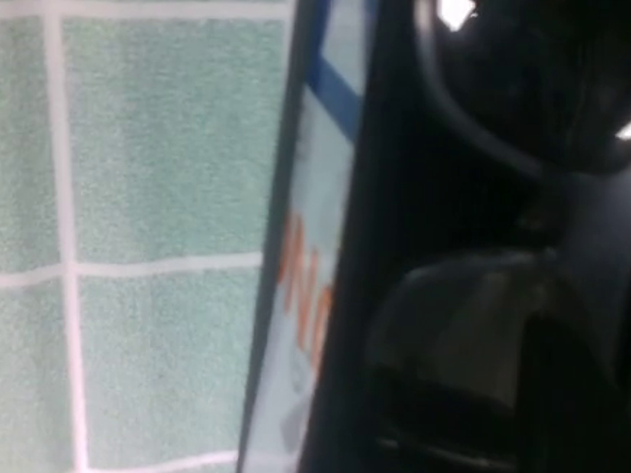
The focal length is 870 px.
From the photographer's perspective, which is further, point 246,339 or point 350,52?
point 246,339

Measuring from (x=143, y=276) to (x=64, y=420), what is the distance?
0.035 m

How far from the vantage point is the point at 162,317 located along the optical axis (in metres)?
0.168

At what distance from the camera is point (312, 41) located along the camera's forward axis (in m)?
0.144

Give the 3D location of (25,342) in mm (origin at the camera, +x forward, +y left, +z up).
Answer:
(164, 54, -20)

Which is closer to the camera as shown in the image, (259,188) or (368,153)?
(368,153)

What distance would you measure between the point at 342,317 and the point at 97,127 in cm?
5.3

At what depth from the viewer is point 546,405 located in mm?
90

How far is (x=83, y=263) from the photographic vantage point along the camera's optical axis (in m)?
0.159

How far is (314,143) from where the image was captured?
0.467 ft

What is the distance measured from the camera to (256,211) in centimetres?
16.2

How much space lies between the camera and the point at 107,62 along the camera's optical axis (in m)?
0.143

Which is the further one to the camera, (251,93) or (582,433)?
(251,93)

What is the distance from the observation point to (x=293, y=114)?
0.507 ft

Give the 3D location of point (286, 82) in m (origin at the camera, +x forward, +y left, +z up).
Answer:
(0.152, 0.005, 0.027)

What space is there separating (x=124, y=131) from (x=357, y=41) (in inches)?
1.90

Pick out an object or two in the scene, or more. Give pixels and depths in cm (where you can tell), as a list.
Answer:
- glasses [506, 61]
- printed strip [321, 221]: 13.9 cm
